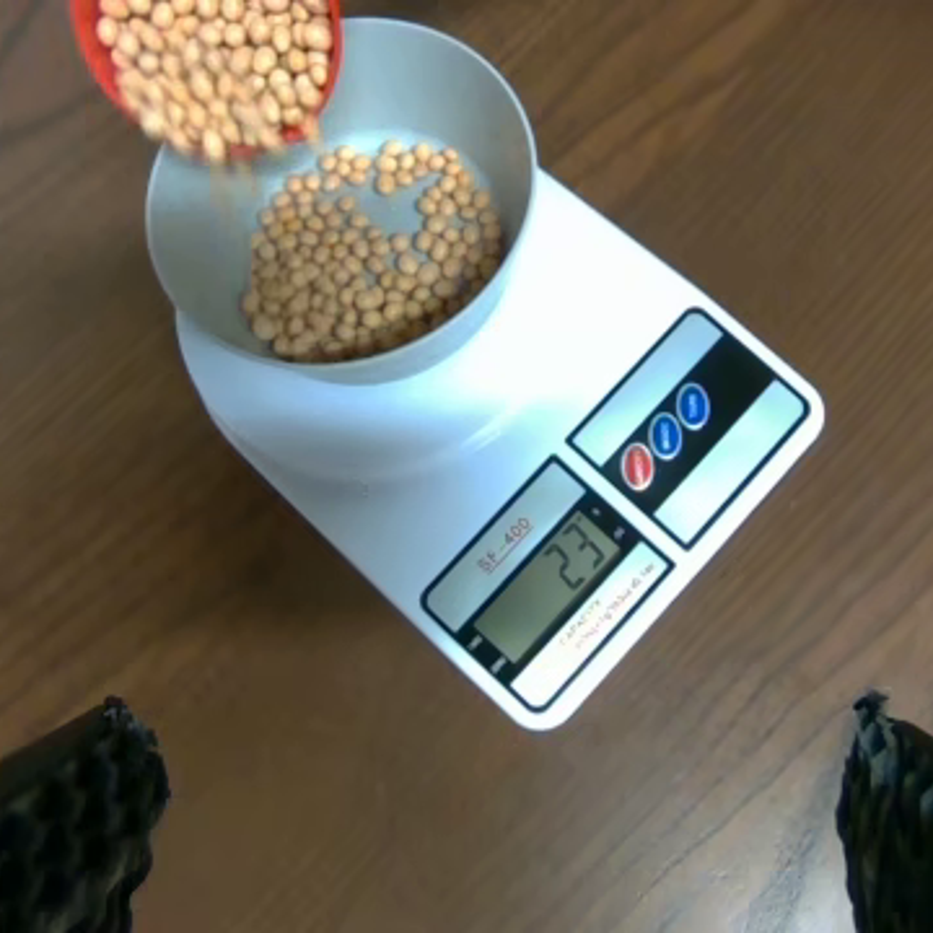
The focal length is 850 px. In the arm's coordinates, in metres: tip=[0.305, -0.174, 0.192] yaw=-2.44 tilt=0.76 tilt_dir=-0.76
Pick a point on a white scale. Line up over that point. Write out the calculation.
White scale: pixel (532, 480)
Going straight down, the gripper lands at: (563, 737)
Error right in the image ≈ -0.008 m
Error up in the image ≈ 0.083 m
Image right, in the arm's axes = (cos(yaw), sin(yaw)) = (cos(-2.44), sin(-2.44)) = (-0.764, -0.645)
Image up, in the arm's axes = (-sin(yaw), cos(yaw)) = (0.645, -0.764)
Move = error right × image right + error up × image up = -0.008 × (-0.764, -0.645) + 0.083 × (0.645, -0.764) = (0.060, -0.058) m
New position = tip + move = (0.305, -0.174) + (0.060, -0.058) = (0.365, -0.232) m
Distance to move = √(0.060² + (-0.058)²) = 0.083 m
Already lined up (within 0.02 m)? 0.083 ≥ 0.02, so no
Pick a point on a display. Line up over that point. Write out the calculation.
Display: pixel (555, 579)
Going straight down, the gripper lands at: (563, 737)
Error right in the image ≈ -0.001 m
Error up in the image ≈ 0.050 m
Image right, in the arm's axes = (cos(yaw), sin(yaw)) = (cos(-2.44), sin(-2.44)) = (-0.764, -0.645)
Image up, in the arm's axes = (-sin(yaw), cos(yaw)) = (0.645, -0.764)
Move = error right × image right + error up × image up = -0.001 × (-0.764, -0.645) + 0.050 × (0.645, -0.764) = (0.033, -0.038) m
New position = tip + move = (0.305, -0.174) + (0.033, -0.038) = (0.338, -0.212) m
Distance to move = √(0.033² + (-0.038)²) = 0.050 m
Already lined up (within 0.02 m)? 0.050 ≥ 0.02, so no
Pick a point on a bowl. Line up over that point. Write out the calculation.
Bowl: pixel (423, 92)
Going straight down, the gripper lands at: (563, 737)
Error right in the image ≈ -0.041 m
Error up in the image ≈ 0.206 m
Image right, in the arm's axes = (cos(yaw), sin(yaw)) = (cos(-2.44), sin(-2.44)) = (-0.764, -0.645)
Image up, in the arm's axes = (-sin(yaw), cos(yaw)) = (0.645, -0.764)
Move = error right × image right + error up × image up = -0.041 × (-0.764, -0.645) + 0.206 × (0.645, -0.764) = (0.164, -0.131) m
New position = tip + move = (0.305, -0.174) + (0.164, -0.131) = (0.469, -0.305) m
Distance to move = √(0.164² + (-0.131)²) = 0.210 m
Already lined up (within 0.02 m)? 0.210 ≥ 0.02, so no
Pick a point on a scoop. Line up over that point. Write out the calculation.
Scoop: pixel (89, 50)
Going straight down, the gripper lands at: (563, 737)
Error right in the image ≈ -0.110 m
Error up in the image ≈ 0.163 m
Image right, in the arm's axes = (cos(yaw), sin(yaw)) = (cos(-2.44), sin(-2.44)) = (-0.764, -0.645)
Image up, in the arm's axes = (-sin(yaw), cos(yaw)) = (0.645, -0.764)
Move = error right × image right + error up × image up = -0.110 × (-0.764, -0.645) + 0.163 × (0.645, -0.764) = (0.189, -0.054) m
New position = tip + move = (0.305, -0.174) + (0.189, -0.054) = (0.494, -0.228) m
Distance to move = √(0.189² + (-0.054)²) = 0.197 m
Already lined up (within 0.02 m)? 0.197 ≥ 0.02, so no
